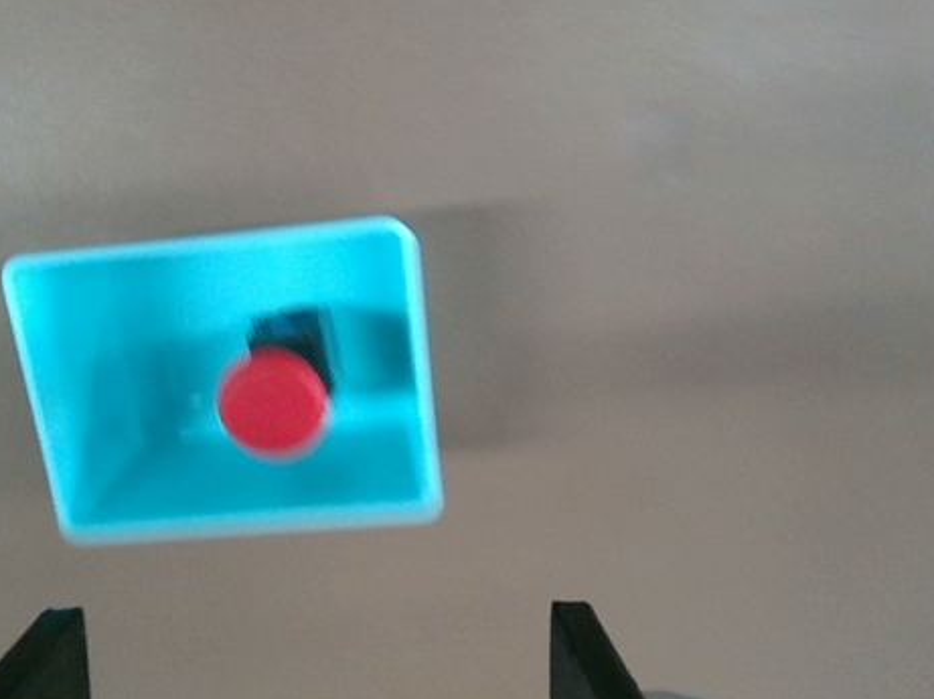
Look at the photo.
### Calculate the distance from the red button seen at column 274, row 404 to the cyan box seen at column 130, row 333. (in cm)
10.1

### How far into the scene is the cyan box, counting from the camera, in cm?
34.8

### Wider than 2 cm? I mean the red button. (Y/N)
Y

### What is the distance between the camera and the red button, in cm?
28.2

